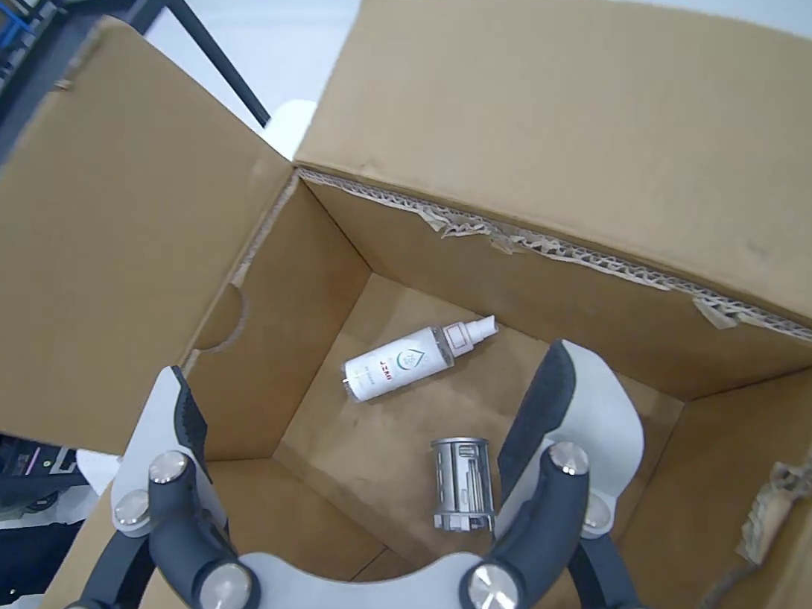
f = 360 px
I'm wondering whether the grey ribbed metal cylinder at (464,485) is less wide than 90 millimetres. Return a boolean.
true

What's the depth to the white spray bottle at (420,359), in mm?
~301 millimetres

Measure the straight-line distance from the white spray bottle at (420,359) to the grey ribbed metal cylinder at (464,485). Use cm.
~10.0 centimetres

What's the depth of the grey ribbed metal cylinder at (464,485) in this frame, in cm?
~25.5 centimetres

